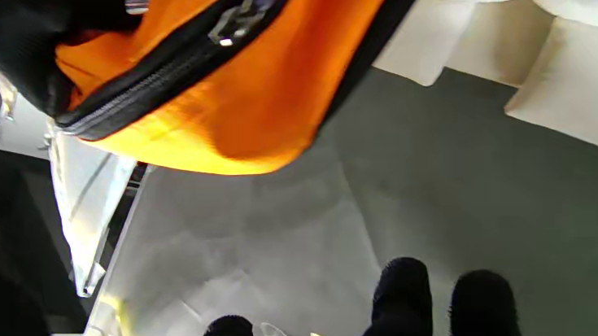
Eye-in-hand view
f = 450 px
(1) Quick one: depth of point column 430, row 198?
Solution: 66.5 centimetres.
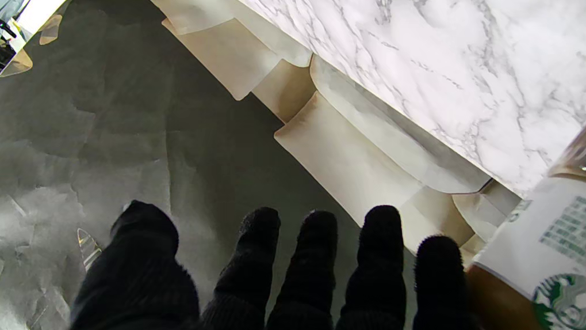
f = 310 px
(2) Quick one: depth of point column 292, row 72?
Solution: 76.2 centimetres.
